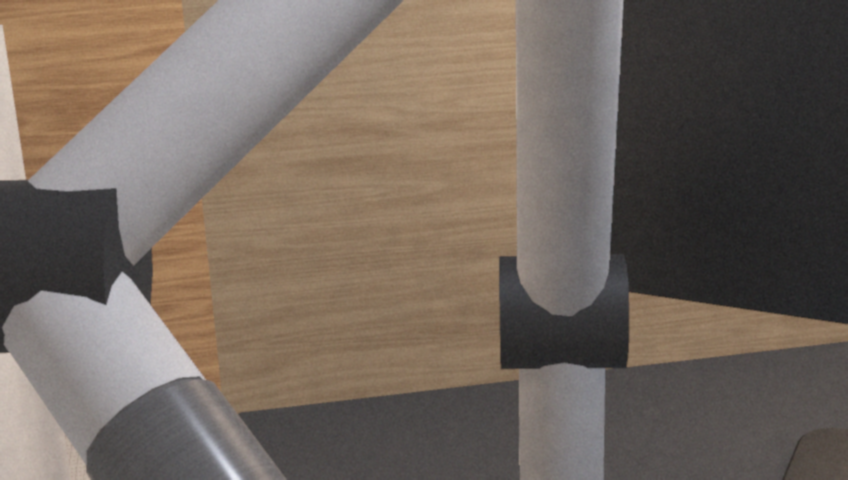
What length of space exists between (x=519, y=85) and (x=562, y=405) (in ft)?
0.59

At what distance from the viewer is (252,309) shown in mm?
955

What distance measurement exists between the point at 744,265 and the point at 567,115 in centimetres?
21.8

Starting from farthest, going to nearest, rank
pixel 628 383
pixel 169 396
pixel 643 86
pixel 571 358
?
pixel 628 383, pixel 643 86, pixel 571 358, pixel 169 396

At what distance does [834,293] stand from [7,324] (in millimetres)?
469

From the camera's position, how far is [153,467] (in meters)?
0.39

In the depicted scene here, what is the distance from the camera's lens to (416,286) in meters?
0.97

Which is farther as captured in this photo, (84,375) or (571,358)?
(571,358)

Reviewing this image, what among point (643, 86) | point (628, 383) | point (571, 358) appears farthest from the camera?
point (628, 383)

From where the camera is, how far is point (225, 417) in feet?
1.32

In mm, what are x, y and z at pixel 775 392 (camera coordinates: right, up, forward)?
(243, -105, 912)

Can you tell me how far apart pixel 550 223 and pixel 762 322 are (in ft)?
1.58

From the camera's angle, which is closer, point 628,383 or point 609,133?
point 609,133

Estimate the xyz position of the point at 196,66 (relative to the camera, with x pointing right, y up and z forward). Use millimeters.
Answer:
(-75, 57, 436)

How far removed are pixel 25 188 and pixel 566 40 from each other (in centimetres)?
23.1

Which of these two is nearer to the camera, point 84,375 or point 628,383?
point 84,375

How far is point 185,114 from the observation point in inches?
17.02

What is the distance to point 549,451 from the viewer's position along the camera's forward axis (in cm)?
68.0

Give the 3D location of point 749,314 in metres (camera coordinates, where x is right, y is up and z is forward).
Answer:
(0.255, -0.058, 1.033)

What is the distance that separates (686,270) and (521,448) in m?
0.15

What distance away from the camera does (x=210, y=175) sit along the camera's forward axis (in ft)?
1.46

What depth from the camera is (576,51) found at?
1.798 feet

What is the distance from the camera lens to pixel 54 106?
2.13m
